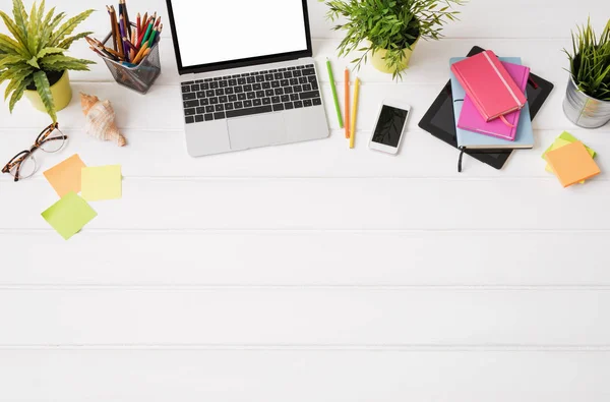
[INFO] measured depth of the laptop keyboard (metres): 1.7
[INFO] the yellow pencil at pixel (354, 111) depth from viewpoint (metres): 1.7
[INFO] the red pencil at pixel (347, 103) depth (from camera) (metres): 1.7
[INFO] measured depth of the blue notebook at pixel (486, 139) (metres): 1.7
[INFO] depth at the black tablet at pixel (447, 121) (metres): 1.7
